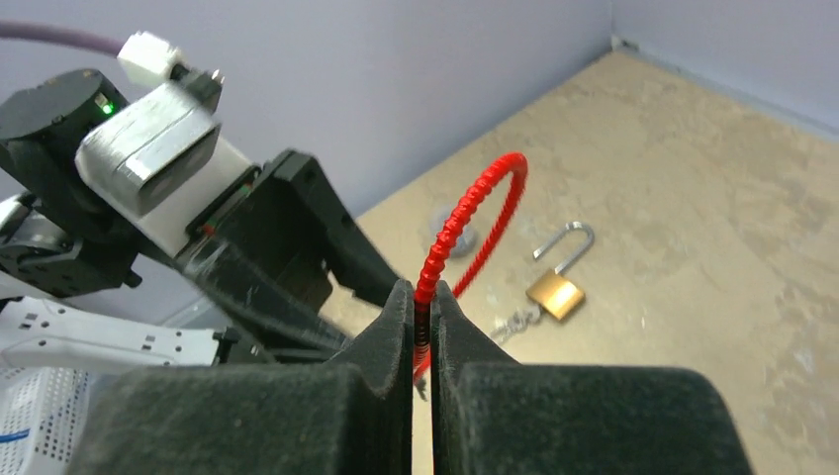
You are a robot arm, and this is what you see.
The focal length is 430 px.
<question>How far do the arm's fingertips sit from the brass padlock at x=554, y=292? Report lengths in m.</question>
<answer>0.400</answer>
